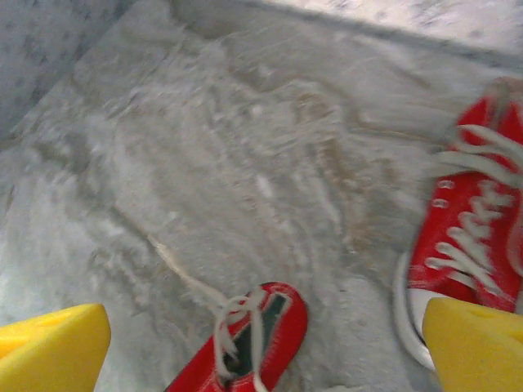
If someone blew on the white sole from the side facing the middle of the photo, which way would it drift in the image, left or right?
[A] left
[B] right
B
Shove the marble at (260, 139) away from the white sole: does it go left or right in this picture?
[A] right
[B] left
B
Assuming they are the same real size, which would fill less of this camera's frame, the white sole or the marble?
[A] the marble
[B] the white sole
A
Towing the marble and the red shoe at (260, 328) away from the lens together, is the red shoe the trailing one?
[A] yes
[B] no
A
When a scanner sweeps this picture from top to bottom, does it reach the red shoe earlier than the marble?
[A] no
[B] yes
A
